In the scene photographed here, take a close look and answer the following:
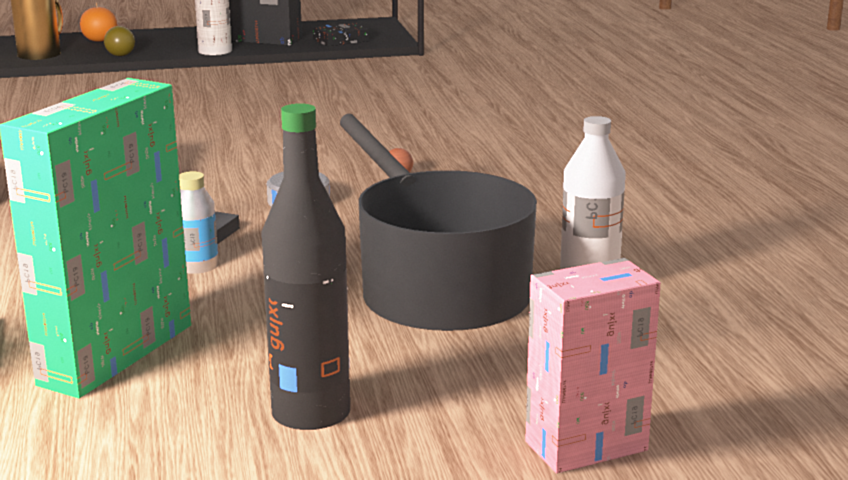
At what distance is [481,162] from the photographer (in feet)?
6.213

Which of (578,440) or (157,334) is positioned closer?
(578,440)

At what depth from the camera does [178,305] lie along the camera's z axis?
1362 mm

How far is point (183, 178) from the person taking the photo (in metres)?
1.491

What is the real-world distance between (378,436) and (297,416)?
3.07 inches

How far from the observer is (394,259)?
4.477 ft

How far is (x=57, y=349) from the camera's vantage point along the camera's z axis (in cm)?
123.2

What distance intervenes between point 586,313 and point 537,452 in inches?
6.14

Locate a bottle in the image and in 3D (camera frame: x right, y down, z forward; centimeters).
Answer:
(592, 199), at (18.8, -4.5, 141.6)

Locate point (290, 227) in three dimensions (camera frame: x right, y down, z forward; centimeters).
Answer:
(-11.7, -1.1, 111.8)

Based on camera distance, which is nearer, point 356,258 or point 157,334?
point 157,334

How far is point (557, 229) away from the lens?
164.8cm

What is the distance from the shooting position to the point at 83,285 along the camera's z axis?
1219mm

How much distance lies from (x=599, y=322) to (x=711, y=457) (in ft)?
0.589

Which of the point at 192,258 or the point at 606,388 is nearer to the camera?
the point at 606,388

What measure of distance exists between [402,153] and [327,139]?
0.225 metres

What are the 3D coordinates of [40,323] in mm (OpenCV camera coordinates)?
(-371, 81, 1230)

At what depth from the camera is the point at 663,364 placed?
1307 millimetres
